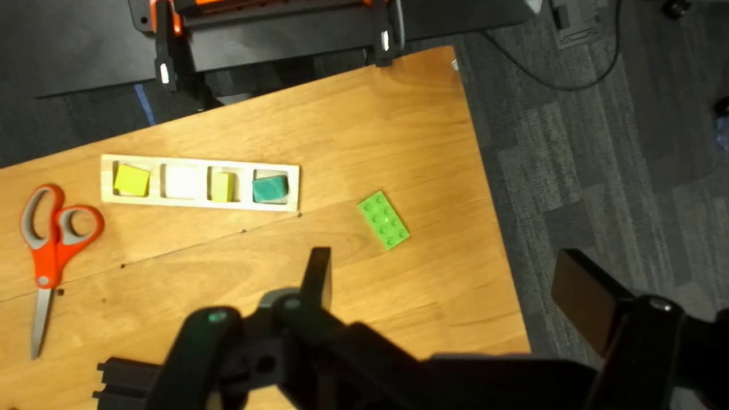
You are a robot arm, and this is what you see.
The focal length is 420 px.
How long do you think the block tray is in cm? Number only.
21.6
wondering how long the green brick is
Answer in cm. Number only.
6.5
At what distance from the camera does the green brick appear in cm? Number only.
48.2
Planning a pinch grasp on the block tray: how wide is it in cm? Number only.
5.4
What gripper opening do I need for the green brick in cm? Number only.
3.4
